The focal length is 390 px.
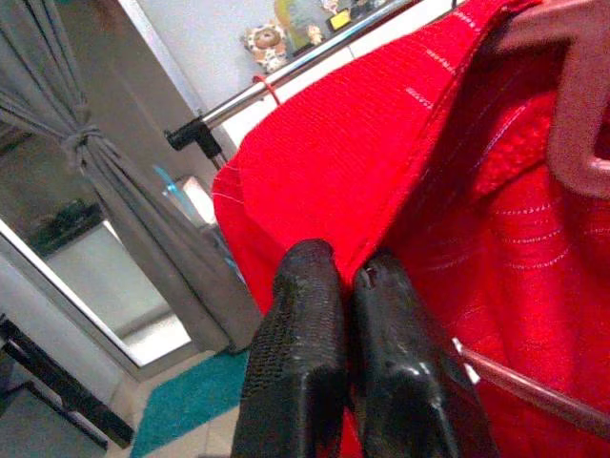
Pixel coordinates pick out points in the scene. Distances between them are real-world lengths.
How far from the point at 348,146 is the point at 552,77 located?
0.046 meters

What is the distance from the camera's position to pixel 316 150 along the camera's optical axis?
10.1 cm

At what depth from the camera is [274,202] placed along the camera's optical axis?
11.6 cm

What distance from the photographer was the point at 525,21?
0.078 m

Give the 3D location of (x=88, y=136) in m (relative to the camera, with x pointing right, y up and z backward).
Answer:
(-0.631, 0.266, -1.112)

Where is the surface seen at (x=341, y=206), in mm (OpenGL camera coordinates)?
(8, 5, -92)

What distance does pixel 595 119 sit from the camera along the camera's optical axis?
7.7cm

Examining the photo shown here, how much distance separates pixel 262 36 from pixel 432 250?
1.073 metres

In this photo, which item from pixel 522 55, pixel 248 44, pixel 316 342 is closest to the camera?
pixel 316 342

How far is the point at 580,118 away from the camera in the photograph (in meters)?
0.079

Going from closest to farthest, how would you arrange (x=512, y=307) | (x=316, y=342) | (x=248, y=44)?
(x=316, y=342) → (x=512, y=307) → (x=248, y=44)

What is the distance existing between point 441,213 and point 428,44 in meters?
0.045

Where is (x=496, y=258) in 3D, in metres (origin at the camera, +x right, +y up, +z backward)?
(0.056, -0.009, -0.114)

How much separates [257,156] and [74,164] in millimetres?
1211

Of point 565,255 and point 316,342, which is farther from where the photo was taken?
point 565,255

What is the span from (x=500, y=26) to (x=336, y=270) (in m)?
0.061

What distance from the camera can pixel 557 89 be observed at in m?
0.083

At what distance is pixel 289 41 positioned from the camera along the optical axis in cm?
100.9

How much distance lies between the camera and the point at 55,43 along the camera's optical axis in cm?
102.8

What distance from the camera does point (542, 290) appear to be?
107 mm

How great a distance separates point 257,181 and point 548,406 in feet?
0.345

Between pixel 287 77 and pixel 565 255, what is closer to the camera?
pixel 565 255

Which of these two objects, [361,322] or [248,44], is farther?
[248,44]
